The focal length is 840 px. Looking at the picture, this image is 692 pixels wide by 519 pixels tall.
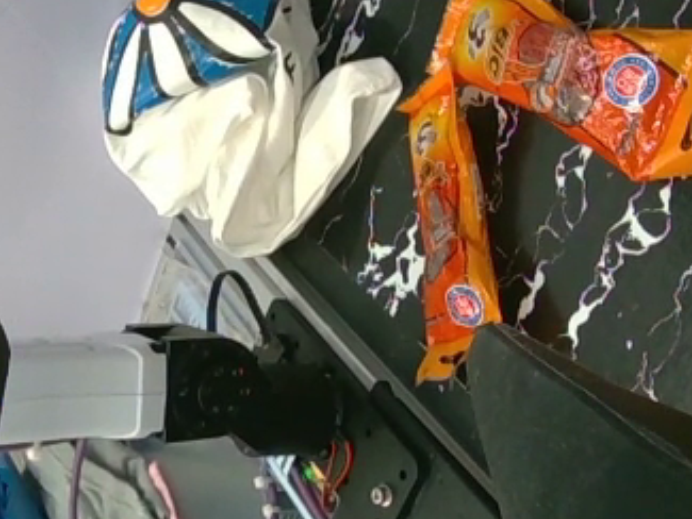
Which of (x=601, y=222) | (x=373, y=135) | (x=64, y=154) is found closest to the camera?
(x=601, y=222)

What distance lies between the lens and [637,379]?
41.9cm

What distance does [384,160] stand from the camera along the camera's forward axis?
22.84 inches

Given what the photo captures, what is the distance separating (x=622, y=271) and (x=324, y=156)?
0.779 feet

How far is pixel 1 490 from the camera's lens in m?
0.80

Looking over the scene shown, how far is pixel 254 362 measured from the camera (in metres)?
0.52

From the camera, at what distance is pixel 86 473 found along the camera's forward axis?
2.650ft

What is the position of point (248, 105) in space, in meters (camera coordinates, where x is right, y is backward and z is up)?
(-0.070, -0.586, 0.110)

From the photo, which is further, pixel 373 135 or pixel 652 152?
pixel 373 135

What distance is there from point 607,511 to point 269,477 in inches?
22.44

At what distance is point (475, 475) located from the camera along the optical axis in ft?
1.64

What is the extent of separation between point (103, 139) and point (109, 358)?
32.9 centimetres

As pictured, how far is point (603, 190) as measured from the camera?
1.452 ft

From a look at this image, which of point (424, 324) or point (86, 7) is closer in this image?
point (424, 324)

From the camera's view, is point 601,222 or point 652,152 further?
point 601,222

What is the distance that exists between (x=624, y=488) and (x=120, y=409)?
409 millimetres

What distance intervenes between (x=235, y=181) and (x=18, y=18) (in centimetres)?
23.3

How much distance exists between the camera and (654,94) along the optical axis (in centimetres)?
39.8

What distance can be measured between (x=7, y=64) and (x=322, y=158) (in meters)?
0.28

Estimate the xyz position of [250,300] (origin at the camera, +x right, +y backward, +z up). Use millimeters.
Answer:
(-79, -676, -33)

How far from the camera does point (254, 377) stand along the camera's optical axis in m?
0.52

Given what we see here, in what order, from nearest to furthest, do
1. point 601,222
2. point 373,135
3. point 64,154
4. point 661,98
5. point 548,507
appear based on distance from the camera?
point 548,507
point 661,98
point 601,222
point 373,135
point 64,154

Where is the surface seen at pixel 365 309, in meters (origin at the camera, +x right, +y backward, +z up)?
(0.012, -0.583, -0.034)
